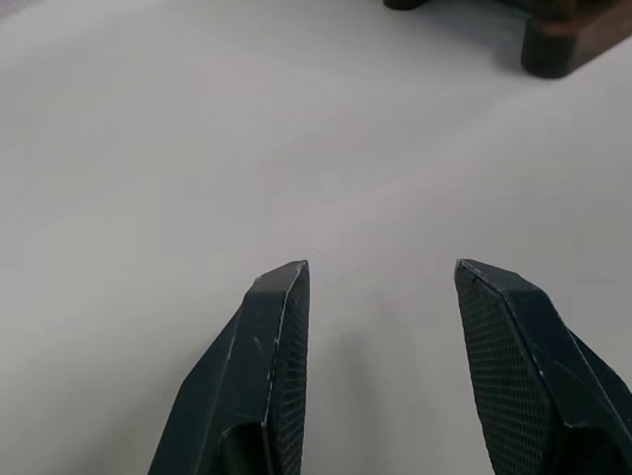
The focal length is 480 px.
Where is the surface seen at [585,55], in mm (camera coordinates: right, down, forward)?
(107, -72, 184)

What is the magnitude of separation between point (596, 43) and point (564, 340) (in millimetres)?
165

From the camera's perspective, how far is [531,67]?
191 mm

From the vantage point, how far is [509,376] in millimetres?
71

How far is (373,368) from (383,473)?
0.079 ft

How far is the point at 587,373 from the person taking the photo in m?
0.06

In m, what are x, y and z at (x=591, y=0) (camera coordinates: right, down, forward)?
(0.111, -0.096, 0.188)

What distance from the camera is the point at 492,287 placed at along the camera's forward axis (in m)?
0.08

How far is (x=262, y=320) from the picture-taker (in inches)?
2.89

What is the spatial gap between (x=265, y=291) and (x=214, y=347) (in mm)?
13

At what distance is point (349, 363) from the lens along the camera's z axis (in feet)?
0.38

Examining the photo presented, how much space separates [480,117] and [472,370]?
0.12 meters

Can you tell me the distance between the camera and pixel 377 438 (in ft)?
0.34

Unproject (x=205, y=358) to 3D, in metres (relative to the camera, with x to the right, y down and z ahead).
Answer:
(-0.016, 0.017, 0.070)

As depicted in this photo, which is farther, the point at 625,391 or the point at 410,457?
the point at 410,457

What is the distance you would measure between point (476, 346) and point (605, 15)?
0.16m

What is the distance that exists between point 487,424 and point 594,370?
25 millimetres

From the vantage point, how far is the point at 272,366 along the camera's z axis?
0.07 metres

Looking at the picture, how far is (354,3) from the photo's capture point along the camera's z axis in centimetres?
25.4
